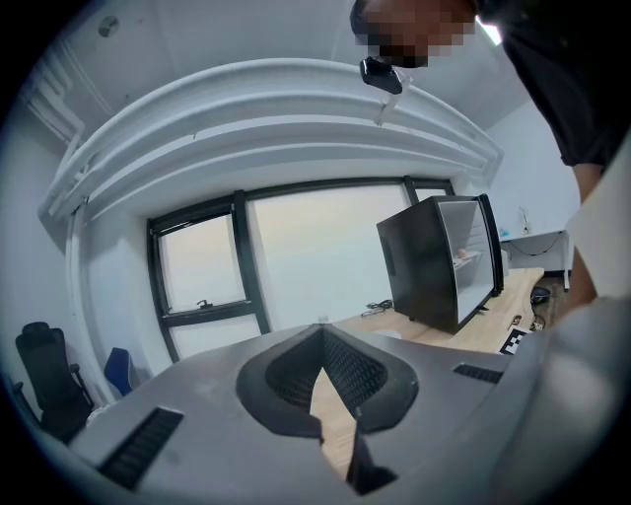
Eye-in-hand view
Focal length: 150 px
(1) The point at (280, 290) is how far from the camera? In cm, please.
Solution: 111.0 cm.
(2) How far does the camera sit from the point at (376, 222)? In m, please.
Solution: 1.309 m.
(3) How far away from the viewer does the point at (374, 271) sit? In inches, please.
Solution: 49.1 in.
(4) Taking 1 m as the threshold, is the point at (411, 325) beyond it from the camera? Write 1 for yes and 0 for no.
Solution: 0
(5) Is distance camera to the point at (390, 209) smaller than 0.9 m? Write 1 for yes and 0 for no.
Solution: 0
